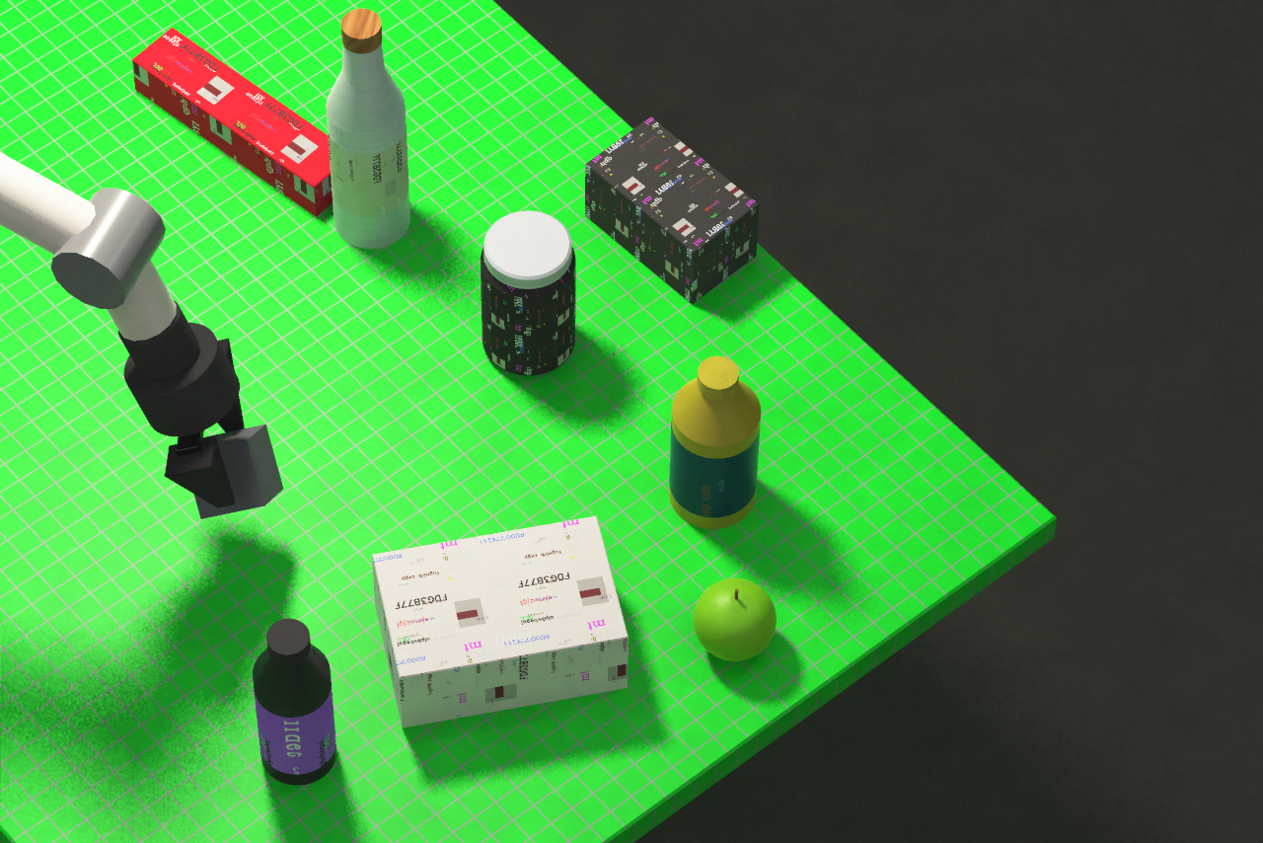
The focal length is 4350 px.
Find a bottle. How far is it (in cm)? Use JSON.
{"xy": [367, 140], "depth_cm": 328.9}
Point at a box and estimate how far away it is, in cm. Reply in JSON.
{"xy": [500, 621], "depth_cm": 311.1}
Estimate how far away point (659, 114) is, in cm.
427.7
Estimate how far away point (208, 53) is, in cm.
346.1
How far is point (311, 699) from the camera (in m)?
3.024
